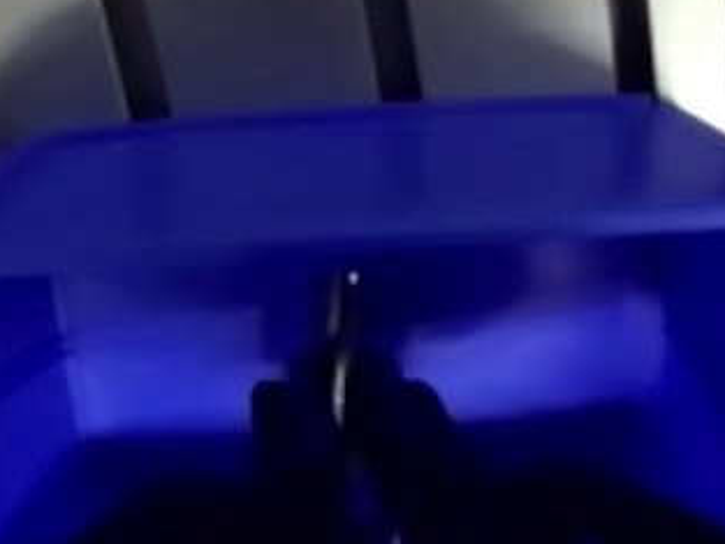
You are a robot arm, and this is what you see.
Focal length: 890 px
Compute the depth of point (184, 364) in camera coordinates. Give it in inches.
Somewhere near 7.6in.
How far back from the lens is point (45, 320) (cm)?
The camera is 18.1cm from point (45, 320).
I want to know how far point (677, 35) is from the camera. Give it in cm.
Somewhere near 17.4cm.
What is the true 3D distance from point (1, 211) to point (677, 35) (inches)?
Estimated: 5.4in.
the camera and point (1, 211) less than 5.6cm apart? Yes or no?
No
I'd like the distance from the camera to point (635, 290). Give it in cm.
19.3cm or so.
